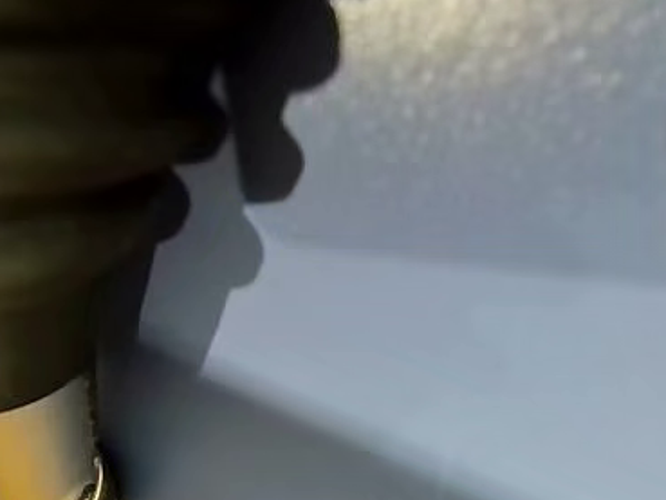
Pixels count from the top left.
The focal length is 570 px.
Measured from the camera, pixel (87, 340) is 7.9 cm away.
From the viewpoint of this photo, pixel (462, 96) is 7.3 cm away.
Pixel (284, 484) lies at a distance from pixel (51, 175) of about 6.3 cm.
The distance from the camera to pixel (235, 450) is 9.5 cm.
